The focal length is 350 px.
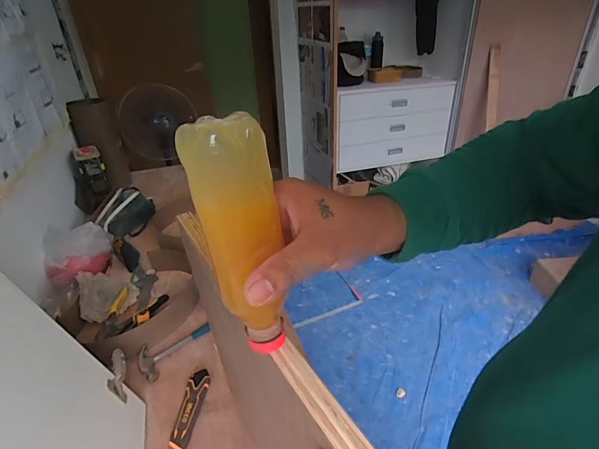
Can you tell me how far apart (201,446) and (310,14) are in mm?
1883

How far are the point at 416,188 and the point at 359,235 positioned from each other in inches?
3.45

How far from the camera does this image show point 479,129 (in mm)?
2252

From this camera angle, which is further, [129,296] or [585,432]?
[129,296]

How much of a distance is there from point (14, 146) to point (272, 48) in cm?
143.2

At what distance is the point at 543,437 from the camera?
0.717 feet

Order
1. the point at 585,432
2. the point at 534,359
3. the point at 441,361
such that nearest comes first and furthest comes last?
the point at 585,432, the point at 534,359, the point at 441,361

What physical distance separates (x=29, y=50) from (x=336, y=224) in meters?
1.515

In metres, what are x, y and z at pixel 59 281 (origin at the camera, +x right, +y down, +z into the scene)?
(-0.679, 0.163, 1.046)

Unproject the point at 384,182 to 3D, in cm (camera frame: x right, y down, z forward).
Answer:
(55.4, -27.4, 226.3)

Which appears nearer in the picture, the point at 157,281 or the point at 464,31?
the point at 157,281

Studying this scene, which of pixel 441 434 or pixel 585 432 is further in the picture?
pixel 441 434

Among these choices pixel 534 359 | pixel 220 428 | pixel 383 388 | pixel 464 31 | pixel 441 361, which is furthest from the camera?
pixel 464 31

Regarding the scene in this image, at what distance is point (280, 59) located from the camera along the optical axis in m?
2.068

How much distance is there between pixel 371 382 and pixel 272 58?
1808 millimetres

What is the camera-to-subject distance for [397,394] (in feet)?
4.530

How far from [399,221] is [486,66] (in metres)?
2.216

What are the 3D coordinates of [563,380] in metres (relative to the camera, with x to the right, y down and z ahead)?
(0.162, 0.096, 0.208)

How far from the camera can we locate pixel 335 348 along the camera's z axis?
5.230 ft

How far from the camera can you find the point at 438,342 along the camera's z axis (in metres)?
1.587

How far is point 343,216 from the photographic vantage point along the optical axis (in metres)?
0.253

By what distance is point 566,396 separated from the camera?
0.205 metres

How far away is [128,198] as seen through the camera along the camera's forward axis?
1399 mm
